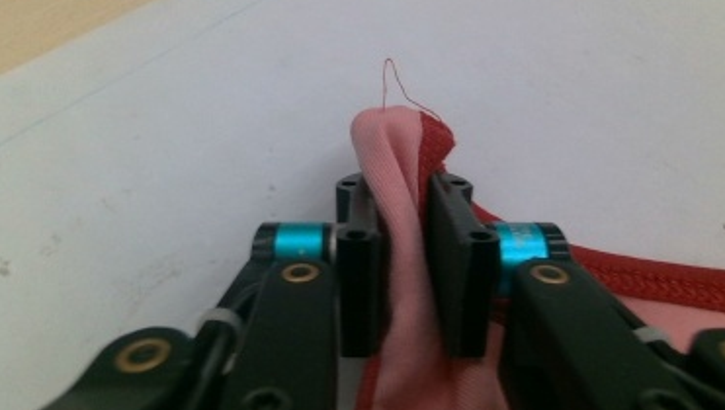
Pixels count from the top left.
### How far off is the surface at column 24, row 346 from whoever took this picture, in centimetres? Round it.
10 cm

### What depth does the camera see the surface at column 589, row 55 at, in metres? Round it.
0.14 m

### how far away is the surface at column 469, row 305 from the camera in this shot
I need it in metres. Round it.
0.08 m

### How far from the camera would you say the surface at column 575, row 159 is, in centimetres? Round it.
12 cm

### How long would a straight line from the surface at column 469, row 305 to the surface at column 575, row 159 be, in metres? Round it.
0.07 m

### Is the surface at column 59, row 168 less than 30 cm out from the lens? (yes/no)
yes

